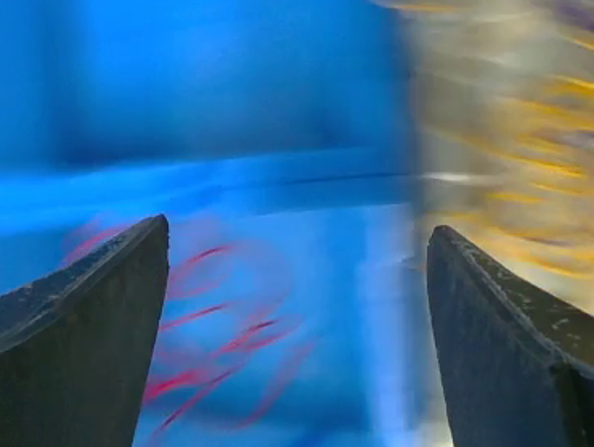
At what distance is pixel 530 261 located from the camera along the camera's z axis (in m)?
0.31

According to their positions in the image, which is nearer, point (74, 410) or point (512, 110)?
point (74, 410)

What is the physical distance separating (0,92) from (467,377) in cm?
32.2

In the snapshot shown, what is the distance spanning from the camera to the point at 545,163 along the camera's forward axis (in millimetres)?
301

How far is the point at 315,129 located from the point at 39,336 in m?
0.27

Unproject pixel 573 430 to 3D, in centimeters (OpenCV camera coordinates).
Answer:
(2.8, 2.1, 6.4)

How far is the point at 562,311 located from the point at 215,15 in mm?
315

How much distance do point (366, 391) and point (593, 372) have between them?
28.9cm

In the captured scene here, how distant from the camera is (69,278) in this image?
0.11 meters

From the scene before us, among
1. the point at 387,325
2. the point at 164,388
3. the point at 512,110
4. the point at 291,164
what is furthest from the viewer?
the point at 164,388

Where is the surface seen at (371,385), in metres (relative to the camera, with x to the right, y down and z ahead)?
(0.041, 0.086, 0.347)

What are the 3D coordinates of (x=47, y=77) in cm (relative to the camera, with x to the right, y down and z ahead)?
(-15.0, -8.8, 37.7)

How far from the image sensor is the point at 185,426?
0.37 meters

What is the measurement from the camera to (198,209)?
0.25 meters

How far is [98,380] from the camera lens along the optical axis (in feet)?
0.36

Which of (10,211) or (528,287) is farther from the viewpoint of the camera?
(10,211)

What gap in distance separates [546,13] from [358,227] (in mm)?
145

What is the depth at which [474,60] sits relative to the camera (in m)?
0.31

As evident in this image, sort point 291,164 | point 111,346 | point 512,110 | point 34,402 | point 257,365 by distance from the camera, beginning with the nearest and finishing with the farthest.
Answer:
point 34,402 → point 111,346 → point 291,164 → point 512,110 → point 257,365

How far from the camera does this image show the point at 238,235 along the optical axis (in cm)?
37.1

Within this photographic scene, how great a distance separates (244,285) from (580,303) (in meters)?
0.18

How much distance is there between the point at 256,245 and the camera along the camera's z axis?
36.7 cm

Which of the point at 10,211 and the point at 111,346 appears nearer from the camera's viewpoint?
the point at 111,346
